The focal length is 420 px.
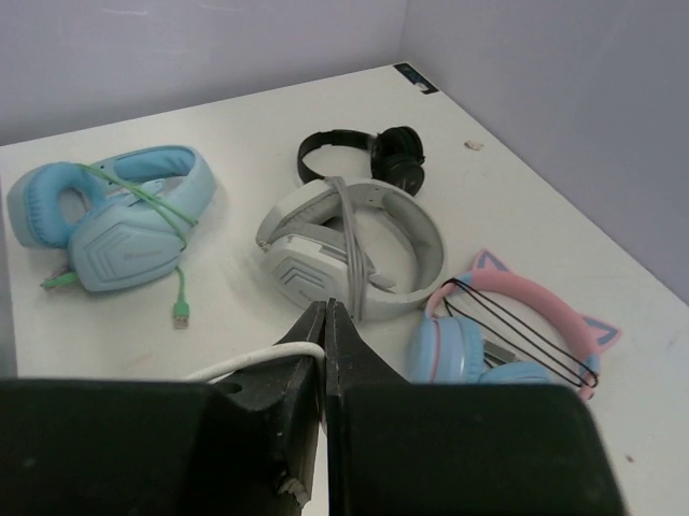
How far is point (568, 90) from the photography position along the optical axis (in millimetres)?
557

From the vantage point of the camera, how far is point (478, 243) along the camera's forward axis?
1.781ft

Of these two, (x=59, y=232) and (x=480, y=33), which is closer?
(x=59, y=232)

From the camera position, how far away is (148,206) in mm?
426

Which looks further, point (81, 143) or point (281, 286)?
point (81, 143)

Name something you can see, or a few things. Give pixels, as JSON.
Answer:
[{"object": "thin white cable", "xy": [247, 360]}]

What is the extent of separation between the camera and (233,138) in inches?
24.96

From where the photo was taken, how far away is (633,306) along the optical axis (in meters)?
0.501

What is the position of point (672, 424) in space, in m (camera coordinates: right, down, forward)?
(0.327, 0.160, 0.416)

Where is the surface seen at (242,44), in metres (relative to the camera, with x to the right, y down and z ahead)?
(-0.165, -0.354, 0.674)

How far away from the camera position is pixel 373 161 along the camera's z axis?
0.555m

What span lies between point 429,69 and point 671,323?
0.569 m

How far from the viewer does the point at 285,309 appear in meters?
0.463

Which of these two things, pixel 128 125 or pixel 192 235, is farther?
pixel 128 125

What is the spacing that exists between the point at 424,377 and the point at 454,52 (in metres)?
0.586

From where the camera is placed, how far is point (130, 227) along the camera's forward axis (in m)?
0.415

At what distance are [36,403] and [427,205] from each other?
0.571 m

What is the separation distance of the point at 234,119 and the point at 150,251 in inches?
12.45
